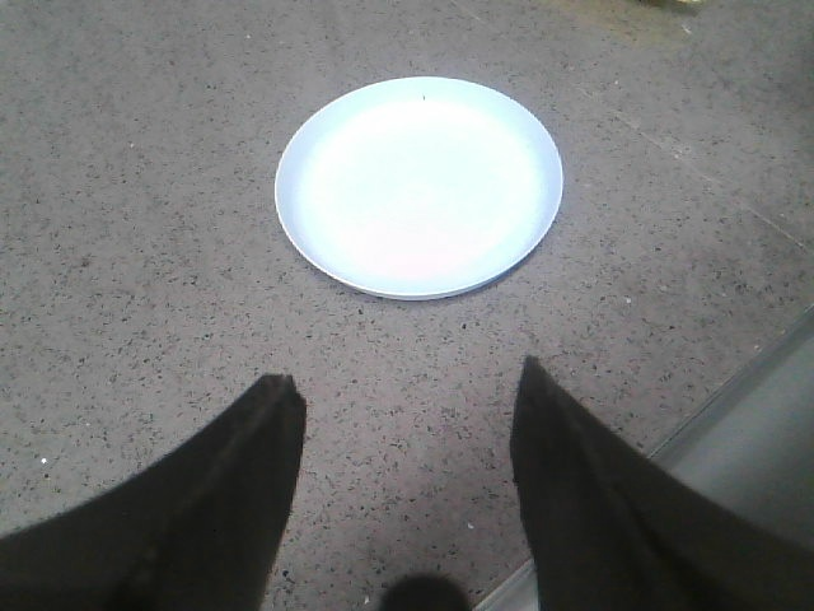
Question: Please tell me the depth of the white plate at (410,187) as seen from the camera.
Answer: about 0.413 m

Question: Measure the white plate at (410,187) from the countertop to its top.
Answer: about 0.017 m

